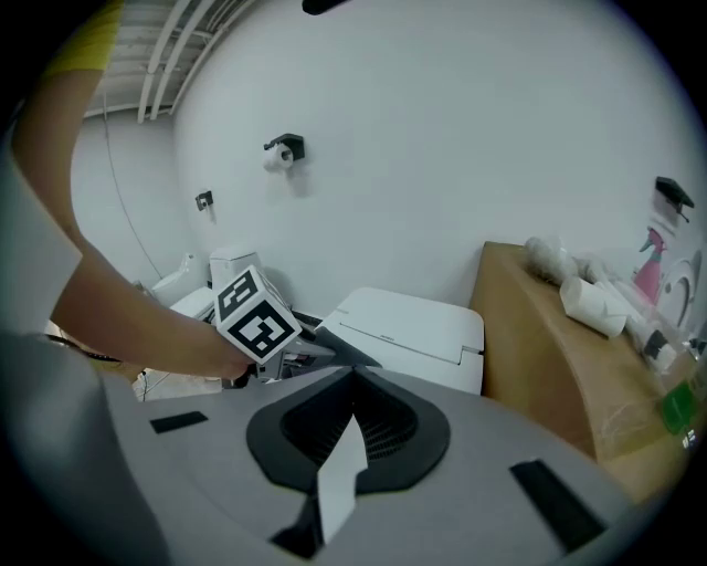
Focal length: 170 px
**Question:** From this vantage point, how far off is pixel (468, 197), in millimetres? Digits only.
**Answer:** 440

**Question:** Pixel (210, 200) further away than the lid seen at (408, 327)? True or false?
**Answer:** true

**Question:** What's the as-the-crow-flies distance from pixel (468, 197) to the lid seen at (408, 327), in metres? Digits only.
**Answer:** 0.458

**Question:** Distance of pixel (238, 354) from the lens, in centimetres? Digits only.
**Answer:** 15.3

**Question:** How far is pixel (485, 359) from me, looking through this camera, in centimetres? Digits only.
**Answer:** 28.1

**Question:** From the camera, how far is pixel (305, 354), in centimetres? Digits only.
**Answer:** 22.0

